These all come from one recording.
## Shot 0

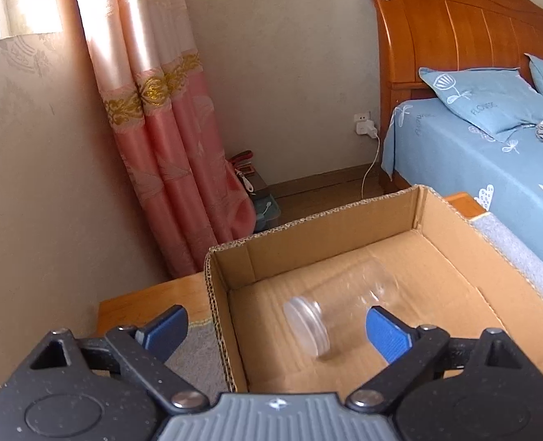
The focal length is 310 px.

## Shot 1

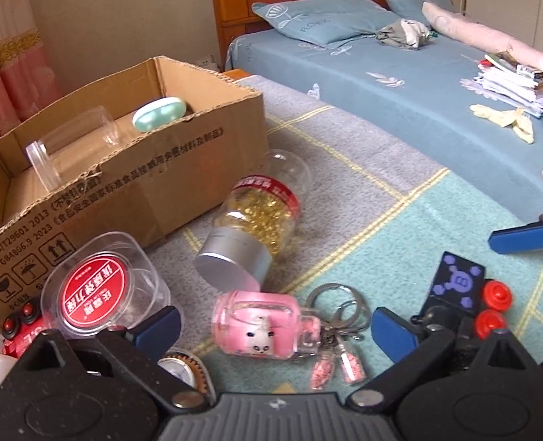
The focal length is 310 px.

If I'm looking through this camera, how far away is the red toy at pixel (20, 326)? ~0.137 m
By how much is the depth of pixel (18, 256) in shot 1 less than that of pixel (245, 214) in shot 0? 0.896 m
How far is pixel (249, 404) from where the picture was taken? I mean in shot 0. ~0.054 m
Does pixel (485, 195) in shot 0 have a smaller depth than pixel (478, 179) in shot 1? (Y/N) N
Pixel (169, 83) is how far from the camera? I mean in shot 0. ~0.526 m
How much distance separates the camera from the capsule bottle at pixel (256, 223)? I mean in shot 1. ~0.165 m
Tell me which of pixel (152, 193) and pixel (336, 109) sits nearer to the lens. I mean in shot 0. pixel (152, 193)
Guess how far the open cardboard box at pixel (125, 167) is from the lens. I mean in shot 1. ~0.158 m
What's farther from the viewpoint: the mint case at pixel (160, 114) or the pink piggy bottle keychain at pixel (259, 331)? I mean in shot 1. the mint case
